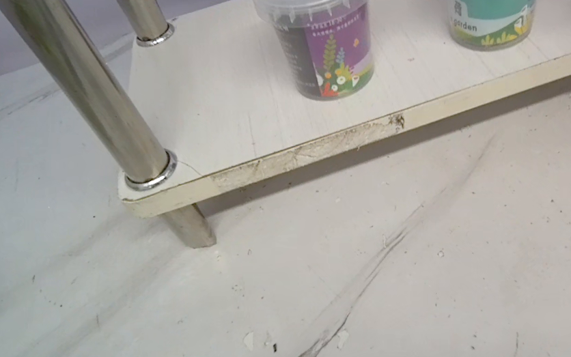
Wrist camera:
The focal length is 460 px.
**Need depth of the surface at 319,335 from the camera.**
26.0 centimetres

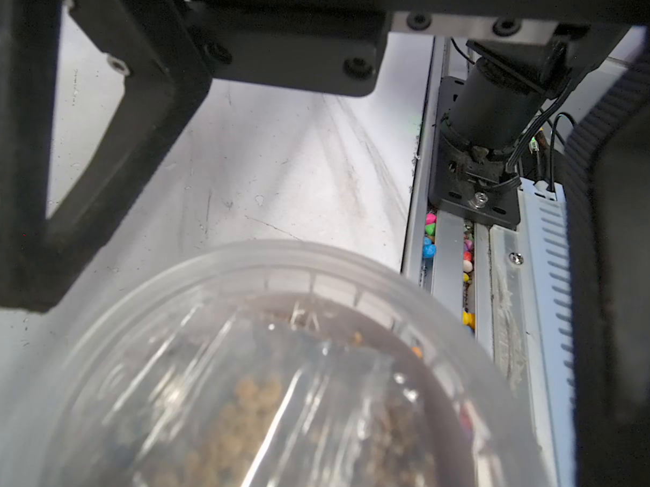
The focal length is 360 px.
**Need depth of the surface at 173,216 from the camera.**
23.8 centimetres

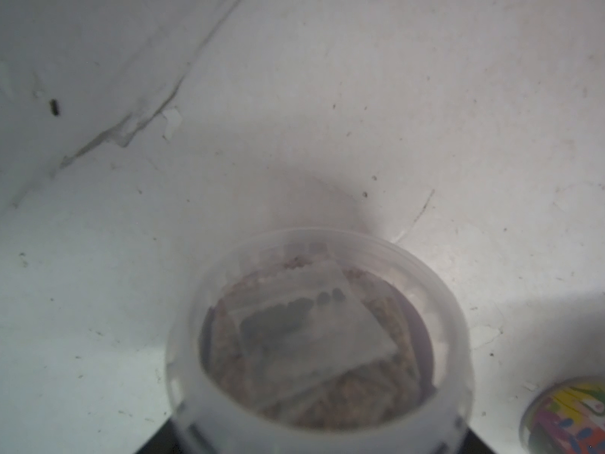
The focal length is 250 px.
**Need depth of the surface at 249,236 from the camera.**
10.0 centimetres

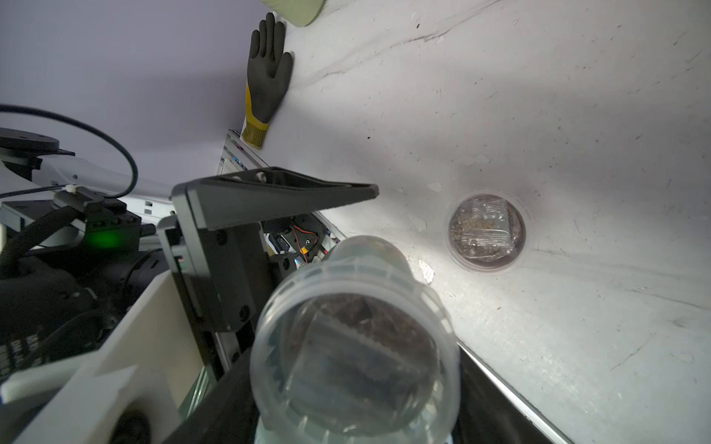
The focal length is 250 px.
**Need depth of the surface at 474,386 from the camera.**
7.4 centimetres

